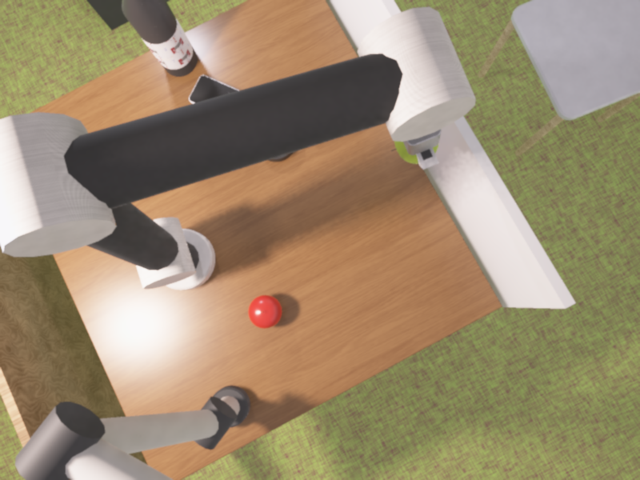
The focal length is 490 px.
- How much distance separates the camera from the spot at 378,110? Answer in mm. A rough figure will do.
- The spot at 378,110 sits about 564 mm away.
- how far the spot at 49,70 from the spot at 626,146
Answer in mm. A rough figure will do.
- Around 2565 mm, point to point.
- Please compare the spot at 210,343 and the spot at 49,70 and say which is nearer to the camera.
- That's the spot at 210,343.
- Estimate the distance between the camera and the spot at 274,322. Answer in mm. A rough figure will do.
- About 1090 mm.
